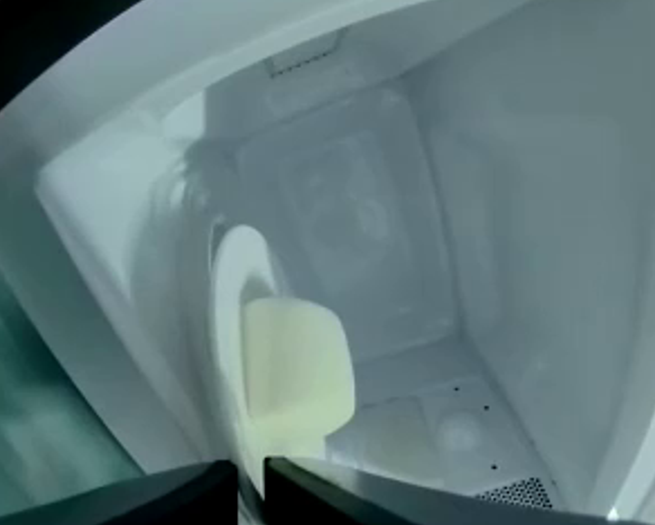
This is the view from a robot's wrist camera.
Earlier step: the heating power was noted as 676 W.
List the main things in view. Dark gripper jaws, a white dish-like object, a pale yellow piece, a pale compartment with holes
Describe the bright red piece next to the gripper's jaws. The piece near the jaws is pale yellow, not red.
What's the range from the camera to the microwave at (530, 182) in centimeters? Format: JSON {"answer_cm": 21.7}
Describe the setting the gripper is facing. It faces the inside of a pale, box-like compartment with smooth walls and some small holes.
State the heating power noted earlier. 676 W
